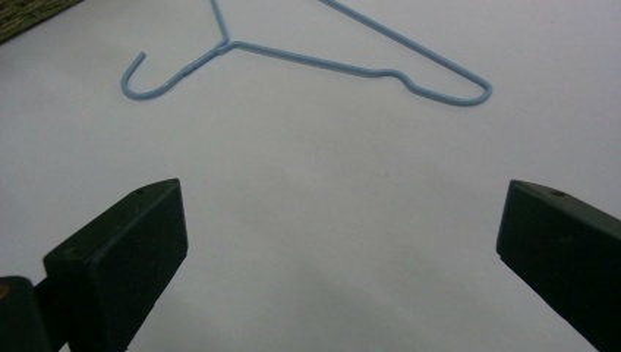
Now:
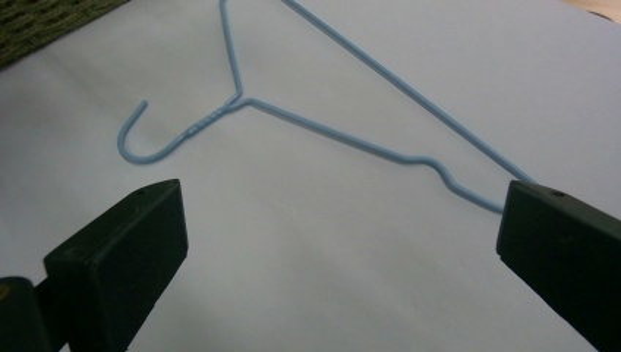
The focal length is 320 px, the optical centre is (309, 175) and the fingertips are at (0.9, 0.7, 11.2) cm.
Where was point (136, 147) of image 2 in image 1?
[138, 87]
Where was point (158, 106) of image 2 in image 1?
[155, 55]
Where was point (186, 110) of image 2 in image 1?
[180, 56]
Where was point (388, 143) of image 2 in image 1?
[357, 63]
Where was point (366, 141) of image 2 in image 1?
[339, 63]
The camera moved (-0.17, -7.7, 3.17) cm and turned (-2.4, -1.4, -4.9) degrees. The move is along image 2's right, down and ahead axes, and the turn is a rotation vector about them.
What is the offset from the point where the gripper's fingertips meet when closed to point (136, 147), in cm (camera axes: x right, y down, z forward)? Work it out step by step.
Same point in image 1: (138, 87)
Lens distortion: small
Corrected for the turn = (138, 87) rotated by (2.4, 1.4, 4.9) degrees = (154, 60)
Shift in y = 60 - 147 = -87 px
Pixels from centre = 60 - 175 = -115 px
Depth = (focal length × move down - pixels from centre × move ahead) / shift = (320 × (-7.7) - (-115) × 3.17) / (-87) = (-2464 - (-364.55)) / (-87) = -2099.45 / (-87) = 24.1 cm
Right of the camera ≈ -13.2 cm
Down from the camera ≈ -2.1 cm
From the fingertips = (right, down, depth) - fingertips = (-13.2, -2.1, 24.1) - (0.9, 0.7, 11.2) = (-14.1, -2.8, 12.9) cm
Would closing now pinch that exact spot? no
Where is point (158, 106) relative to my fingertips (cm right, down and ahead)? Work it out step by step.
Same point in image 1: (155, 55)
Lens distortion: small
Corrected for the turn = (155, 55) rotated by (2.4, 1.4, 4.9) degrees = (173, 28)
Shift in y = 28 - 106 = -78 px
Pixels from centre = 28 - 175 = -147 px
Depth = (focal length × move down - pixels from centre × move ahead) / shift = (320 × (-7.7) - (-147) × 3.17) / (-78) = (-2464 - (-465.99)) / (-78) = -1998.01 / (-78) = 25.6 cm
Right of the camera = (x - centre x) × depth / focal length = (158 - 309) × 25.6 / 320 = -12.1 cm
Down from the camera = (y - centre y) × depth / focal length = (106 - 175) × 25.6 / 320 = -5.5 cm
From the fingertips = (right, down, depth) - fingertips = (-12.1, -5.5, 25.6) - (0.9, 0.7, 11.2) = (-13.0, -6.2, 14.4) cm
Would closing now pinch that exact spot? no
